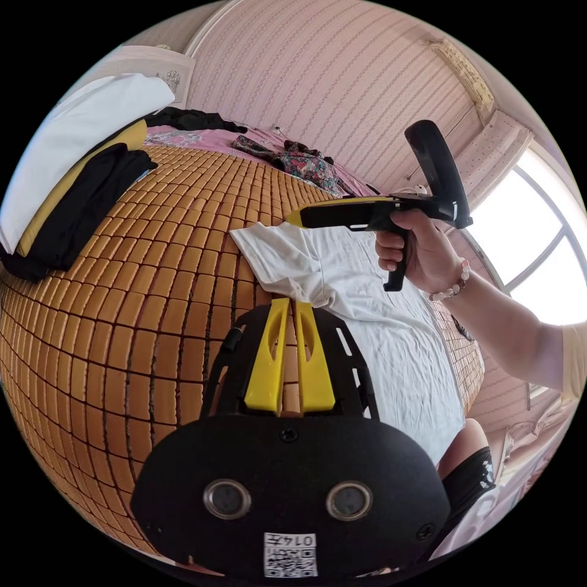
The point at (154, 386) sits 12 cm from the camera.
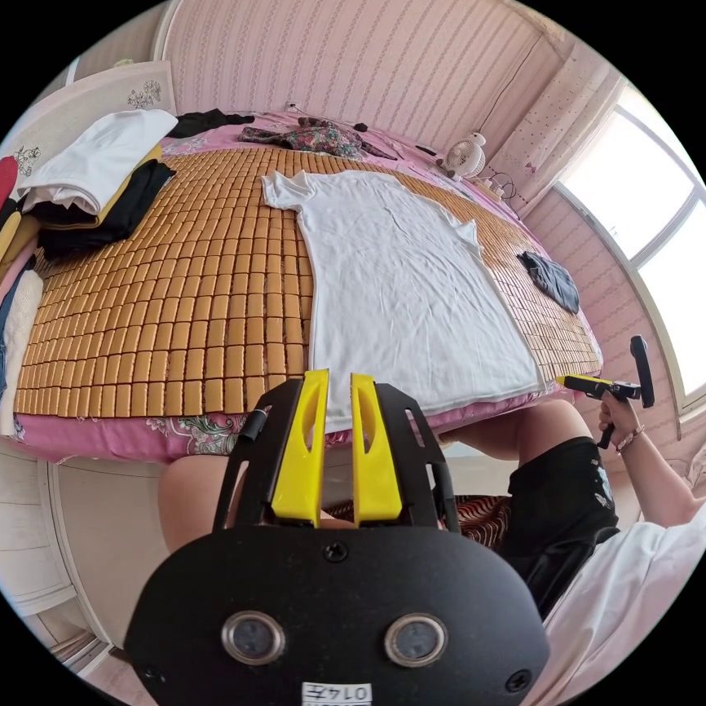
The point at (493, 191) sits 124 cm from the camera.
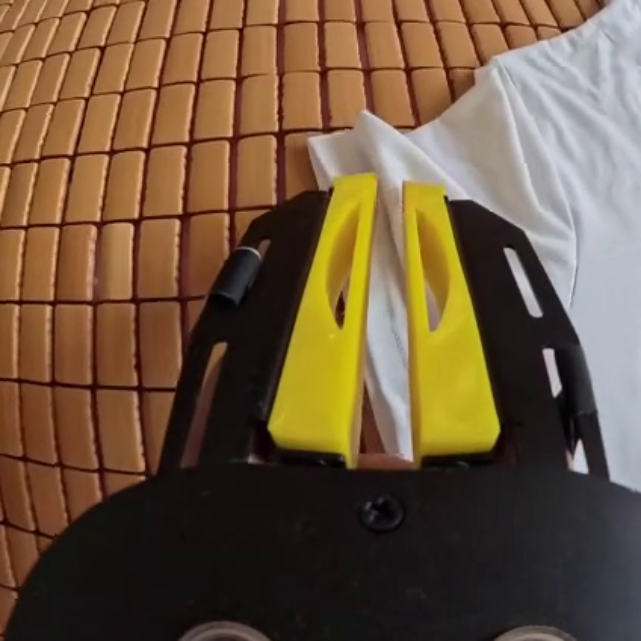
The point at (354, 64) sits 23 cm from the camera.
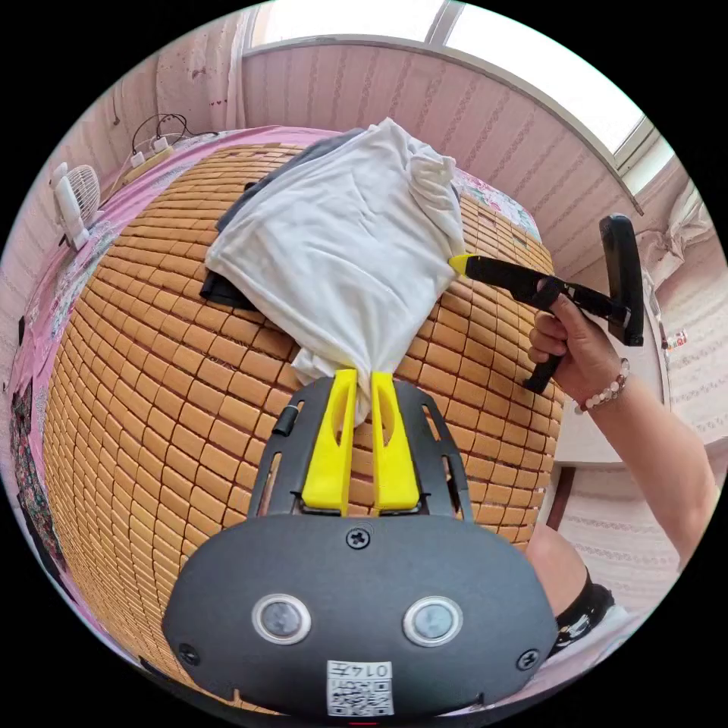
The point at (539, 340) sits 17 cm from the camera.
